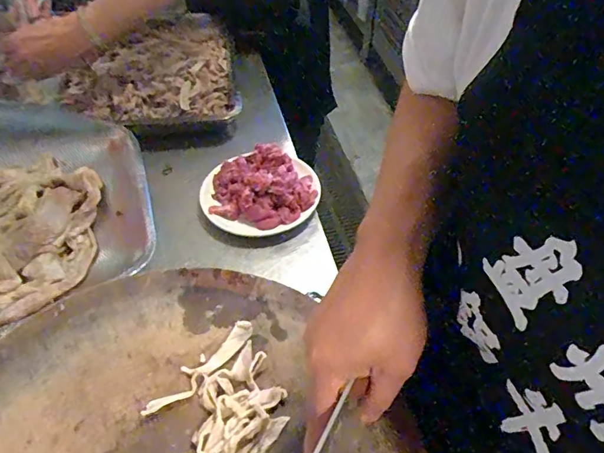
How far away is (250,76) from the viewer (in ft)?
2.89

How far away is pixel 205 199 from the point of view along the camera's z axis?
0.64m

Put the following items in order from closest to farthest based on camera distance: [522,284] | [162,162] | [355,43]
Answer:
[522,284] < [162,162] < [355,43]

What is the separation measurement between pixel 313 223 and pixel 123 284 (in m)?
0.25

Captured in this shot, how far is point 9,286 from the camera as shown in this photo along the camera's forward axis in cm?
50.9

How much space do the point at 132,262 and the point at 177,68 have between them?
37.8 centimetres

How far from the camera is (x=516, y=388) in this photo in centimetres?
26.4

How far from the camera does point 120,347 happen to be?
429 mm

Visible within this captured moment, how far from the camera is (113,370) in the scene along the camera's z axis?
0.41 m

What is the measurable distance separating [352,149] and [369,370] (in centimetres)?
187.5

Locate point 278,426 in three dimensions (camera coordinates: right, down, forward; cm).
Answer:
(-1.9, 16.6, 38.9)

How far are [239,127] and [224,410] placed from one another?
493mm

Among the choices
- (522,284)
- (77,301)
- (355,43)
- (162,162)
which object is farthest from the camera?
(355,43)

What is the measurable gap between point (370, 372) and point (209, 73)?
2.059 feet

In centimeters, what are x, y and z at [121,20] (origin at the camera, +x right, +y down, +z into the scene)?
(-28.0, -31.8, 72.3)

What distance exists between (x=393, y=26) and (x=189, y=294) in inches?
81.09

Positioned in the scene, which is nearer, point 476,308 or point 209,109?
point 476,308

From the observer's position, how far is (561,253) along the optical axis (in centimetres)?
21.6

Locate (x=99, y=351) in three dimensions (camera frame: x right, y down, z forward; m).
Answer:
(-0.184, 0.114, 0.424)

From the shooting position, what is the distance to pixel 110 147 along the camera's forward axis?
649 mm

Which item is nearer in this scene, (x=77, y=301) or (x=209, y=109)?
(x=77, y=301)

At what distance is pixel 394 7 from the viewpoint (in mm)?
2074
